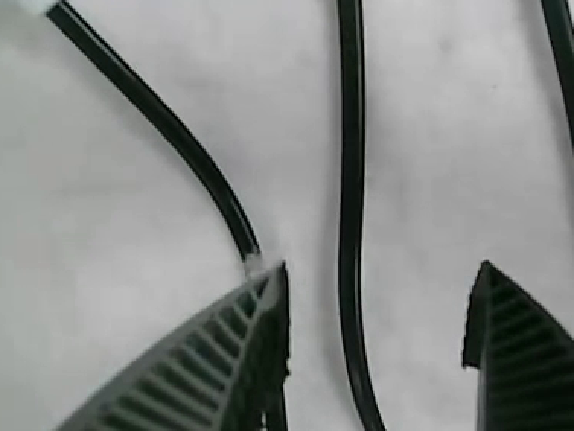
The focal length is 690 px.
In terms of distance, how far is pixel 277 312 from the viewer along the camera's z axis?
0.12 meters

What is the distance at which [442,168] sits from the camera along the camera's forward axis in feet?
0.47

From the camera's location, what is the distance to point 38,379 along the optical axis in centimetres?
17.4

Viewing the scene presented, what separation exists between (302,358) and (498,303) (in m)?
0.07

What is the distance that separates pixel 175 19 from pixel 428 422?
0.368 ft

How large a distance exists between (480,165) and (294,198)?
0.132ft

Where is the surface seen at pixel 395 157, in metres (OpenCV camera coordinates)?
(0.023, -0.012, 0.144)

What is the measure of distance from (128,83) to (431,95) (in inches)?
2.40

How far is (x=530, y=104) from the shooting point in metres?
0.14

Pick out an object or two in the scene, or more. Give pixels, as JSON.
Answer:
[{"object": "black cable", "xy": [350, 259]}]

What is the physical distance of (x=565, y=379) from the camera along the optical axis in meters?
0.10

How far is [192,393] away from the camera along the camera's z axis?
9.8 centimetres

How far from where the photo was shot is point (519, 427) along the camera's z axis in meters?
0.09

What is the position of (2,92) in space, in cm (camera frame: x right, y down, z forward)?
(-5.9, -2.6, 14.4)

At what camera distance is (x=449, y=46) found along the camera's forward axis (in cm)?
13.4
